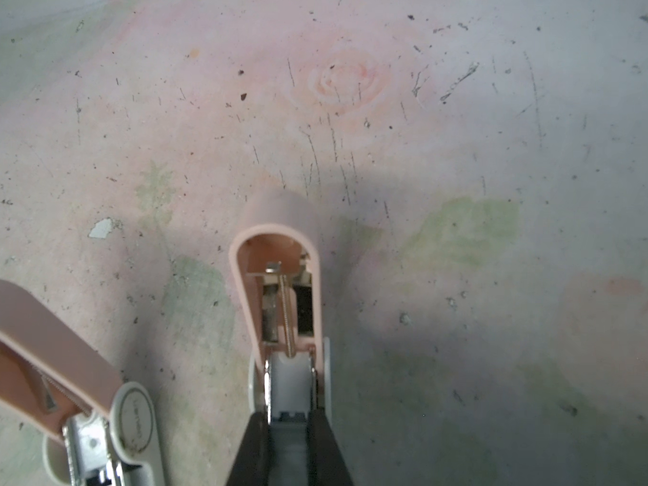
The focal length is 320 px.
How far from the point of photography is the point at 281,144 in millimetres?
160

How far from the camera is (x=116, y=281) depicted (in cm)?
14.0

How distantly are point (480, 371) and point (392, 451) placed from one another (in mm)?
44

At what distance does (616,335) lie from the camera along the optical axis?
134mm

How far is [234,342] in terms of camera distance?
13.2cm

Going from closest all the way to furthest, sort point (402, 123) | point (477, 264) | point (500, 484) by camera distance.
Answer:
point (500, 484)
point (477, 264)
point (402, 123)

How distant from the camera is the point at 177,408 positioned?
0.409 ft

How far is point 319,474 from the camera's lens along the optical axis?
0.070 m

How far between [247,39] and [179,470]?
20.2 cm

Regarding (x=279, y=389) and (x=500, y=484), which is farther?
(x=500, y=484)

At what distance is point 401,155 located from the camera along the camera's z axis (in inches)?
6.19

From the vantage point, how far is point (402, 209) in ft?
0.490

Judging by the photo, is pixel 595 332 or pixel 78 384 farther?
pixel 595 332

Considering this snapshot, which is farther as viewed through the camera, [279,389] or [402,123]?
[402,123]

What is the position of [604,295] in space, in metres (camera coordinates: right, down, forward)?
(0.106, 0.019, 0.139)

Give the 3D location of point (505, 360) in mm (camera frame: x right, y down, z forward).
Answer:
(67, 42, 131)

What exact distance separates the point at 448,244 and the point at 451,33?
10.9 cm

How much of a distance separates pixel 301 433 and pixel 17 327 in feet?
0.268

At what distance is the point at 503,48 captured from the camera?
6.86 inches

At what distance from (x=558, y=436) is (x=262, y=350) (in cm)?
10.8

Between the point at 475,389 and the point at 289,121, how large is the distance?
0.447 ft

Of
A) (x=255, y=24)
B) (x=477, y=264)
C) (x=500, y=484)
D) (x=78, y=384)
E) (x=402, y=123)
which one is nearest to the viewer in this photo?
(x=78, y=384)

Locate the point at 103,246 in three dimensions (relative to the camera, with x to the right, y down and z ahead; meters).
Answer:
(-0.108, 0.002, 0.145)
